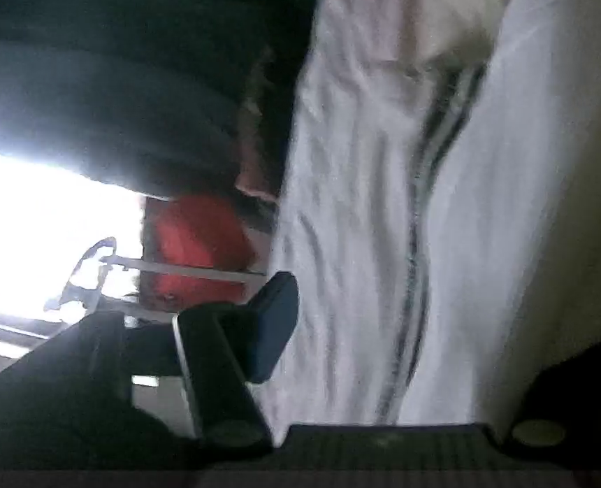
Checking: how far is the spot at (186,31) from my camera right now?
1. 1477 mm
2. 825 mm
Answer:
1
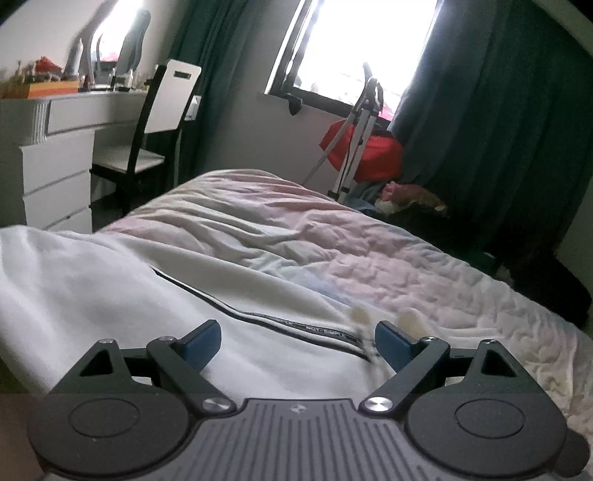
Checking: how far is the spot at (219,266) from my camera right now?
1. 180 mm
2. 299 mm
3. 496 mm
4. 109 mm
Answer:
2
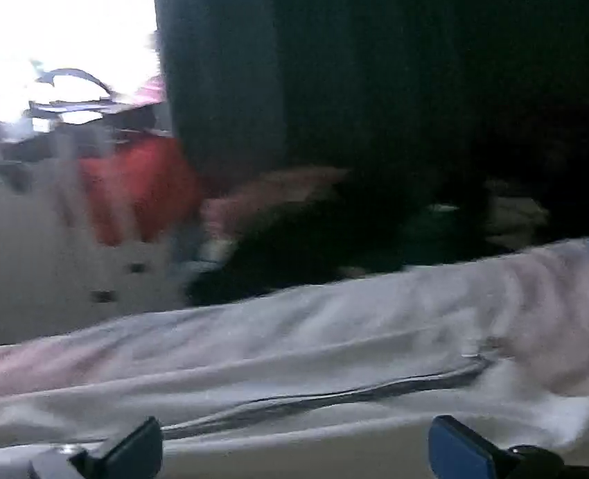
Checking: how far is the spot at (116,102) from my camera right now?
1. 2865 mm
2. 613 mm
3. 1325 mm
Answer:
3
